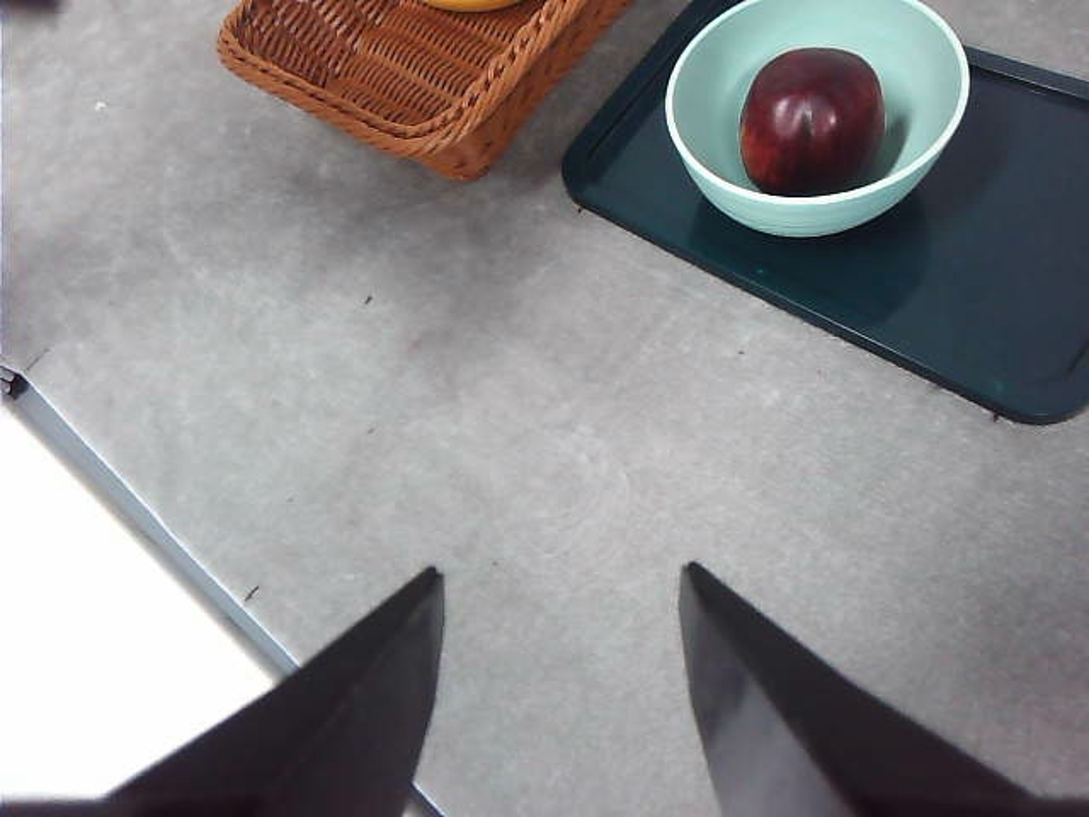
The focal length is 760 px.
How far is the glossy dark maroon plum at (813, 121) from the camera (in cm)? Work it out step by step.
Actual span ≈ 5.9 cm
Endpoints: (741, 121), (883, 121)
Span in the image = 883 − 741 = 142 px
Depth = focal length × actual span ÷ span in the image = 760 × 5.9 ÷ 142 = 31.6 cm
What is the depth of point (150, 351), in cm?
43.3
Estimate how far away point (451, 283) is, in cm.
40.1
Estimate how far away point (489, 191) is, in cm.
42.0
